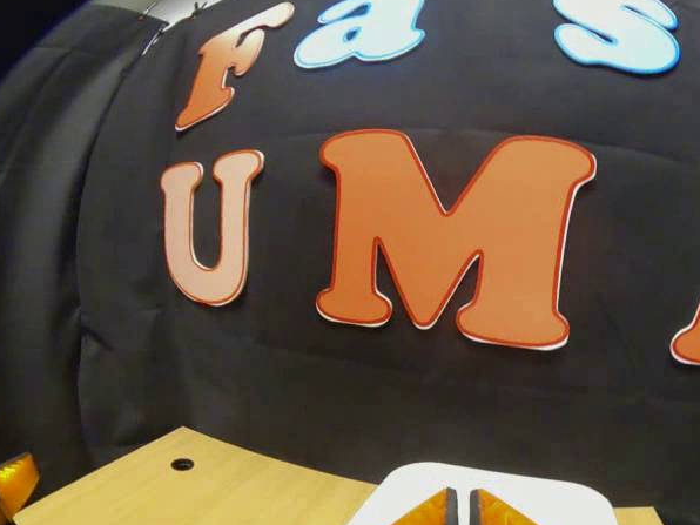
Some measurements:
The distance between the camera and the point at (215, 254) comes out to 67.4 cm.
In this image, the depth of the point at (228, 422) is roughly 74.8 cm.
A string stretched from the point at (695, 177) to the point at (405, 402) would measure 55.5 cm.
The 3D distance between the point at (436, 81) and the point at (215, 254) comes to 48.4 cm.
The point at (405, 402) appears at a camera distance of 53.0 cm.
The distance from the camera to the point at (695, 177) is 31.5 cm.
